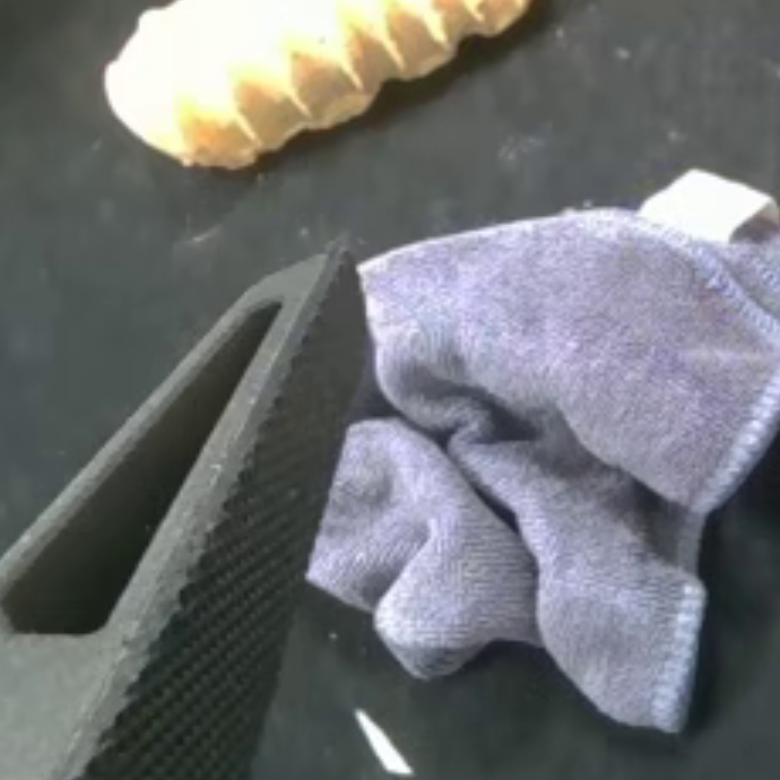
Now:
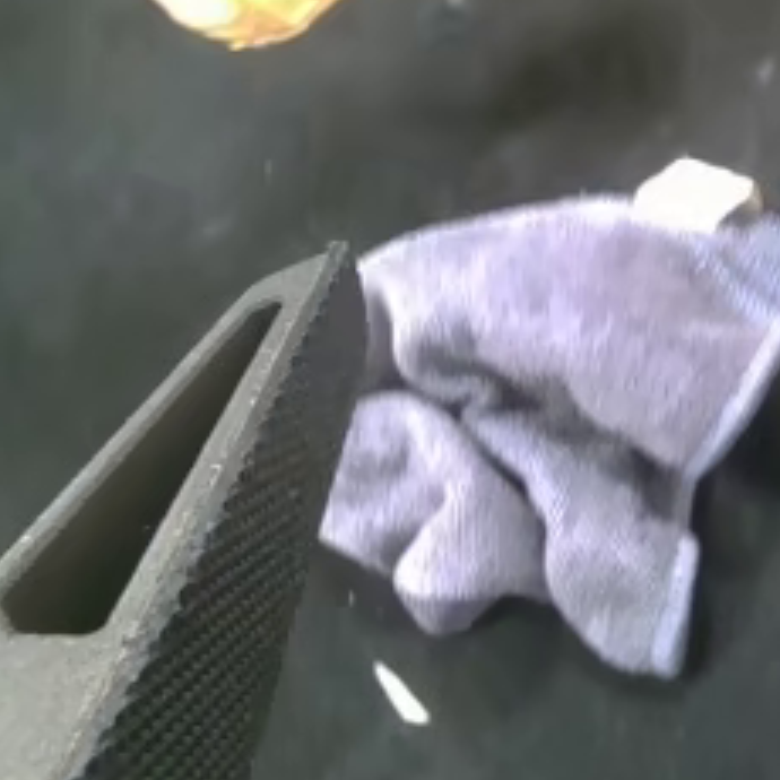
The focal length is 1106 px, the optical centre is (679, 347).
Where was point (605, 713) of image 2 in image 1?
[601, 772]
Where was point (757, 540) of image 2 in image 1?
[770, 586]
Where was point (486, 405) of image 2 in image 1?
[475, 433]
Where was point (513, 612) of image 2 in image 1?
[504, 658]
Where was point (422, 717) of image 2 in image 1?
[404, 769]
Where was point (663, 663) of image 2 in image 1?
[665, 717]
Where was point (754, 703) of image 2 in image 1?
[764, 765]
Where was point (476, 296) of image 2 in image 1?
[465, 315]
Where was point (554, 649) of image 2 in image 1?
[546, 700]
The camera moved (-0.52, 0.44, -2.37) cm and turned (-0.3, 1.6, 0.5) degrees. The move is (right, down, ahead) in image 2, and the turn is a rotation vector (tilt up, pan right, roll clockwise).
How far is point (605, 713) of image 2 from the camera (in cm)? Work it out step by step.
In image 1: (601, 772)
Lens distortion: small
Without the rotation = (601, 772) rotated by (0.3, -1.6, -0.5) degrees = (574, 767)
Shift in y = 767 - 713 = 54 px
Pixels from centre = 767 - 347 = 420 px
Depth = (focal length · move down - pixels from centre · move ahead) / shift = (1106 · 0.44 - 420 · (-2.37)) / 54 = (486.64 - (-995.4)) / 54 = 1482.04 / 54 = 27.4 cm
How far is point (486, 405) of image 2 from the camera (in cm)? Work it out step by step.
In image 1: (475, 433)
Lens distortion: small
Without the rotation = (475, 433) rotated by (0.3, -1.6, -0.5) degrees = (444, 430)
Shift in x = 444 - 486 = -42 px
Pixels from centre = 444 - 679 = -235 px
Depth = (focal length · move right - pixels from centre · move ahead) / shift = (1106 · (-0.52) - (-235) · (-2.37)) / (-42) = (-575.12 - 556.95) / (-42) = -1132.07 / (-42) = 27.0 cm
